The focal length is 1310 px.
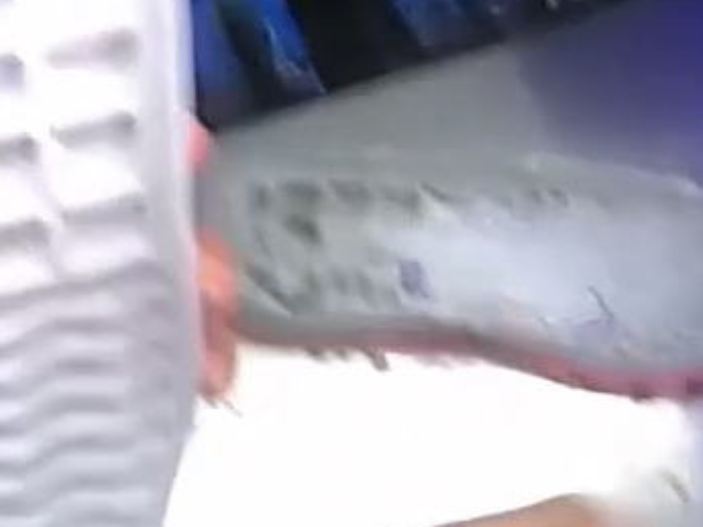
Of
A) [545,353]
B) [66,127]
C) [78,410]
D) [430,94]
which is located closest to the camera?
[66,127]

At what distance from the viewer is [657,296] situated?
21.41 inches

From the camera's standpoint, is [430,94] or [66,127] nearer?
[66,127]

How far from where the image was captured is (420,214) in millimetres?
537

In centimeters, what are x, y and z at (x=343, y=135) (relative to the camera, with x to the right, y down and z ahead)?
(-0.3, -5.4, 54.7)

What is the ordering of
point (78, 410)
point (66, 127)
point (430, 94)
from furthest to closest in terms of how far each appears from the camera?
1. point (430, 94)
2. point (78, 410)
3. point (66, 127)

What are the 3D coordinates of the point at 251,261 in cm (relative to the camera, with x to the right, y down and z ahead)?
(-3.9, -0.1, 51.3)

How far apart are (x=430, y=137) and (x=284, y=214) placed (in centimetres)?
7.8

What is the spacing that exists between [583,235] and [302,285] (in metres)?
0.12

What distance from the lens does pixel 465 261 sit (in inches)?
20.87

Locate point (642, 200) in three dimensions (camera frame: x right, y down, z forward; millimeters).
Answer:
(119, -26, 551)

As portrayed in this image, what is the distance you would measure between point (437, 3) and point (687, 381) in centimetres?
22.1

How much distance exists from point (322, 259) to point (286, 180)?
0.04 metres

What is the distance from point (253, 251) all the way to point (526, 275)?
0.11 metres

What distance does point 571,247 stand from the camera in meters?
0.54

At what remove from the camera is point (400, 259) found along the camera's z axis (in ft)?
1.73

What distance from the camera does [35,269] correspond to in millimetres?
250

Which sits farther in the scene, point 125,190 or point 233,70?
point 233,70

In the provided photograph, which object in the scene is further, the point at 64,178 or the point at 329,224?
the point at 329,224

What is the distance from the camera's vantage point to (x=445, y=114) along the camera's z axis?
1.864ft

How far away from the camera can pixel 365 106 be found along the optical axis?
56.3cm

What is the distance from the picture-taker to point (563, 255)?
21.23 inches

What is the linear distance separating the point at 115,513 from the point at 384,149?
278mm
